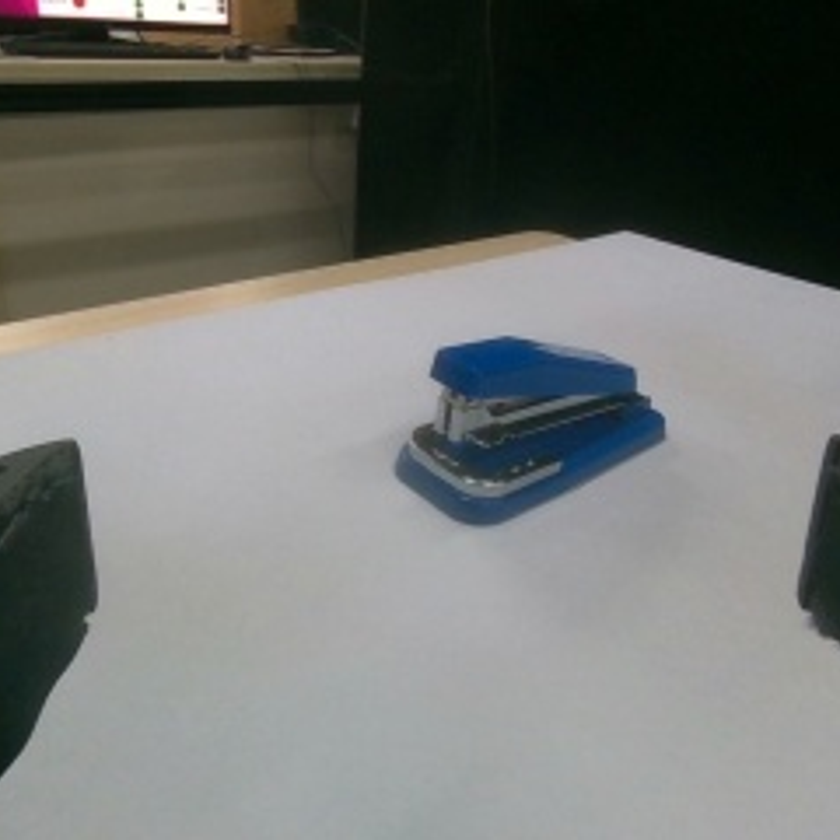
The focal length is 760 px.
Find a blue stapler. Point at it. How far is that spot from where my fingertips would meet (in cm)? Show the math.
Where the fingertips would meet: at (432, 470), depth ≈ 11.4 cm
Blue stapler: at (544, 418), depth ≈ 32.5 cm
Forward = object depth − fingertip depth = 32.5 − 11.4 = 21.1 cm
Right of the fingertips ≈ 6.6 cm
Down from the fingertips ≈ -0.9 cm
Straight-line distance = √(forward² + right² + down²) = √(21.1² + 6.6² + (-0.9)²) = 22.1 cm
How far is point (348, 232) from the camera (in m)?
2.025
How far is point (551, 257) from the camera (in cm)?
64.6
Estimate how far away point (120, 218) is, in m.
1.583
